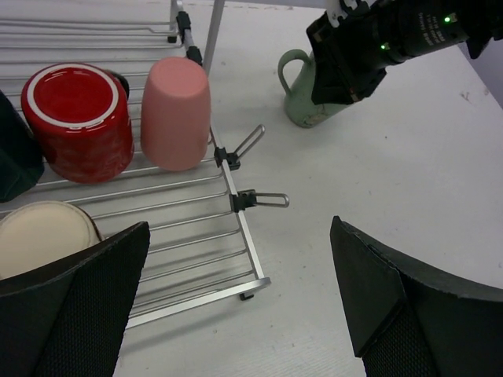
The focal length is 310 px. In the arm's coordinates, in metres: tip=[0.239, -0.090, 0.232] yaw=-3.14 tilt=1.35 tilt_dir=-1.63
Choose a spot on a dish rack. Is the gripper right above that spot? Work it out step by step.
Dish rack: at (189, 228)
Spot straight below the gripper: (193, 306)
Gap right in the picture: about -0.014 m
Gap up in the picture: about 0.090 m
Picture right, in the arm's axes = (cos(yaw), sin(yaw)) = (cos(-3.14), sin(-3.14)) = (-1.000, -0.002)
Picture up, in the arm's axes = (-sin(yaw), cos(yaw)) = (0.002, -1.000)
Move = gap right * picture right + gap up * picture up = -0.014 * (-1.000, -0.002) + 0.090 * (0.002, -1.000) = (0.014, -0.090) m
Target = tip + move = (0.239, -0.090) + (0.014, -0.090) = (0.253, -0.180) m
Length of the move = sqrt(0.014^2 + (-0.090)^2) = 0.091 m
Lined up (within 0.02 m)? 0.091 >= 0.02, so no
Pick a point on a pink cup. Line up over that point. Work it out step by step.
Pink cup: at (177, 110)
Spot straight below the gripper: (193, 306)
Gap right in the picture: about -0.043 m
Gap up in the picture: about 0.145 m
Picture right, in the arm's axes = (cos(yaw), sin(yaw)) = (cos(-3.14), sin(-3.14)) = (-1.000, -0.002)
Picture up, in the arm's axes = (-sin(yaw), cos(yaw)) = (0.002, -1.000)
Move = gap right * picture right + gap up * picture up = -0.043 * (-1.000, -0.002) + 0.145 * (0.002, -1.000) = (0.043, -0.145) m
Target = tip + move = (0.239, -0.090) + (0.043, -0.145) = (0.282, -0.235) m
Length of the move = sqrt(0.043^2 + (-0.145)^2) = 0.151 m
Lined up before moving (within 0.02 m)? 0.151 >= 0.02, so no
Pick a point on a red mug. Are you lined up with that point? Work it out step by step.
Red mug: at (79, 118)
Spot straight below the gripper: (193, 306)
Gap right in the picture: about -0.120 m
Gap up in the picture: about 0.124 m
Picture right, in the arm's axes = (cos(yaw), sin(yaw)) = (cos(-3.14), sin(-3.14)) = (-1.000, -0.002)
Picture up, in the arm's axes = (-sin(yaw), cos(yaw)) = (0.002, -1.000)
Move = gap right * picture right + gap up * picture up = -0.120 * (-1.000, -0.002) + 0.124 * (0.002, -1.000) = (0.120, -0.124) m
Target = tip + move = (0.239, -0.090) + (0.120, -0.124) = (0.359, -0.214) m
Length of the move = sqrt(0.120^2 + (-0.124)^2) = 0.173 m
Lined up (within 0.02 m)? 0.173 >= 0.02, so no
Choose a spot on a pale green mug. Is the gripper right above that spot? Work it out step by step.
Pale green mug: at (302, 106)
Spot straight below the gripper: (193, 306)
Gap right in the picture: about 0.125 m
Gap up in the picture: about 0.273 m
Picture right, in the arm's axes = (cos(yaw), sin(yaw)) = (cos(-3.14), sin(-3.14)) = (-1.000, -0.002)
Picture up, in the arm's axes = (-sin(yaw), cos(yaw)) = (0.002, -1.000)
Move = gap right * picture right + gap up * picture up = 0.125 * (-1.000, -0.002) + 0.273 * (0.002, -1.000) = (-0.124, -0.273) m
Target = tip + move = (0.239, -0.090) + (-0.124, -0.273) = (0.115, -0.363) m
Length of the move = sqrt((-0.124)^2 + (-0.273)^2) = 0.300 m
Lined up (within 0.02 m)? 0.300 >= 0.02, so no
